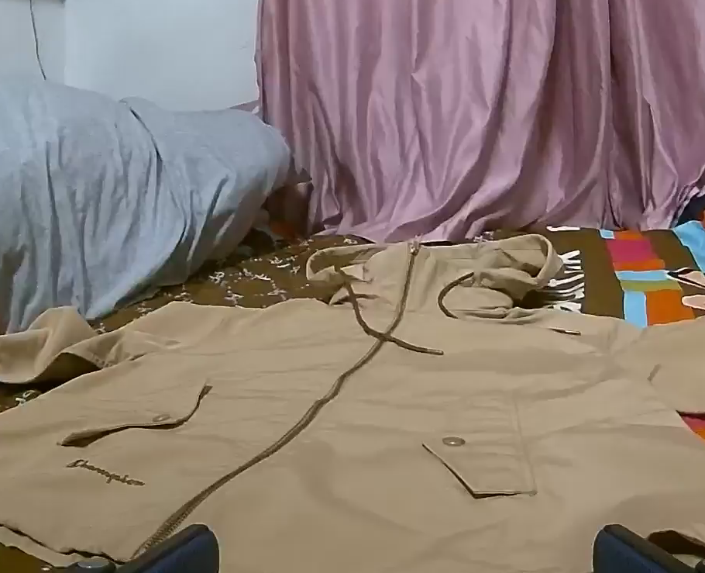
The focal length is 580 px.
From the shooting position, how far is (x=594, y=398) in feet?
1.221

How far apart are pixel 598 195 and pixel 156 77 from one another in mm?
1316

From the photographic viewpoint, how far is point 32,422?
436 mm

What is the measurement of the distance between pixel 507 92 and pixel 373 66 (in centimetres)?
33.8

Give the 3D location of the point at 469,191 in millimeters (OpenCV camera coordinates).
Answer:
(236, -200, 1166)

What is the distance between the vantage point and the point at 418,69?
1.187 metres

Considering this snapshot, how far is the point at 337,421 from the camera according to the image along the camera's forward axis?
419 mm

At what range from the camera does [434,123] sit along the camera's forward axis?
3.873 feet

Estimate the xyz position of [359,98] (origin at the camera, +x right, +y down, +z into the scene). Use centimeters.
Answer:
(0.9, -45.6, 135.6)

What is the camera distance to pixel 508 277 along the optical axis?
26.50 inches

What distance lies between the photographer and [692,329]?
484mm

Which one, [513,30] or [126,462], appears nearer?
[126,462]

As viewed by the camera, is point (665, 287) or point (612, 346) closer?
point (612, 346)

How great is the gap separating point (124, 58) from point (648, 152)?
1558mm

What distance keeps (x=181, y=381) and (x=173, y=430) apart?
11.1 cm

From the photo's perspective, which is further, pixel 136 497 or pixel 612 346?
pixel 612 346

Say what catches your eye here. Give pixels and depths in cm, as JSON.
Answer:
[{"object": "flap pocket", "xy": [481, 468], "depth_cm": 31.1}]

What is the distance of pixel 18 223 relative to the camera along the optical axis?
0.779 meters
